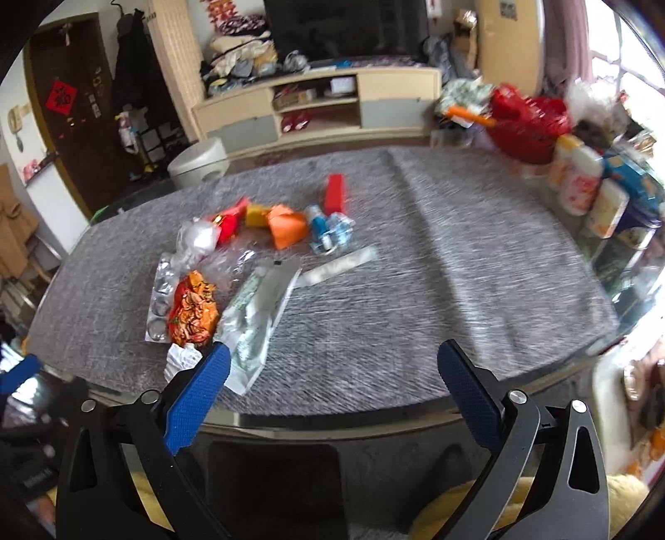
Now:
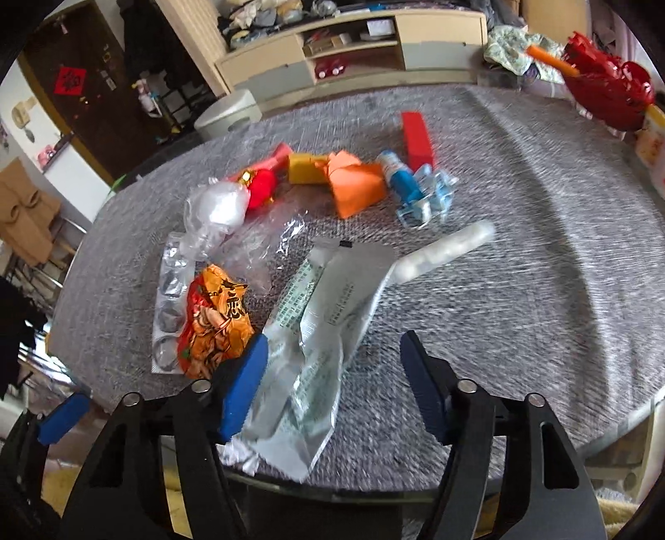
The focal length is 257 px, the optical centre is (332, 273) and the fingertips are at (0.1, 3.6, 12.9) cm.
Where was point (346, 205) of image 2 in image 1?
[280, 240]
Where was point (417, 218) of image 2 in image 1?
[325, 248]
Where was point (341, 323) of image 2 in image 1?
[271, 308]
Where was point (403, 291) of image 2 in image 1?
[312, 290]
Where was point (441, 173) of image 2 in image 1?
[343, 219]
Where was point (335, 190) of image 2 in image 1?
[273, 230]
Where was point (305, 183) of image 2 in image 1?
[257, 226]
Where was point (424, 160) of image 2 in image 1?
[334, 210]
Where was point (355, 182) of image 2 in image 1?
[286, 225]
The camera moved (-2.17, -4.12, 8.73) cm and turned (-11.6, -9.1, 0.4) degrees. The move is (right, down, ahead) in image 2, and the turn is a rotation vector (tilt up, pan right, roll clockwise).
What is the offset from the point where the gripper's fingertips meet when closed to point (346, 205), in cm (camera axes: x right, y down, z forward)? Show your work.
In image 1: (280, 240)
Lens distortion: too large to triangulate
Estimated depth ≈ 16.8 cm
Right of the camera ≈ 1.0 cm
Down from the camera ≈ -4.6 cm
From the fingertips = (right, down, depth) − fingertips = (1.0, -4.6, 16.8) − (0.1, 3.6, 12.9) = (0.9, -8.2, 3.9) cm
Between the fingers? no
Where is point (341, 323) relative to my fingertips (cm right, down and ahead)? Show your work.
In image 1: (271, 308)
Lens distortion: small
Without the rotation = (271, 308) rotated by (11.6, 9.1, -0.4) degrees = (313, 256)
Disparity in y = 256 − 323 = -67 px
Pixels from centre = 256 − 273 = -17 px
Depth = (focal length × move down − pixels from centre × move ahead) / disparity = (257 × (-4.12) − (-17) × 8.73) / (-67) = (-1058.84 − (-148.41)) / (-67) = -910.43 / (-67) = 13.6 cm
Right of the camera = (x − centre x) × depth / focal length = (341 − 332) × 13.6 / 257 = 0.5 cm
Down from the camera = (y − centre y) × depth / focal length = (323 − 273) × 13.6 / 257 = 2.6 cm
From the fingertips = (right, down, depth) − fingertips = (0.5, 2.6, 13.6) − (0.1, 3.6, 12.9) = (0.4, -1.0, 0.7) cm
Between the fingers? maybe
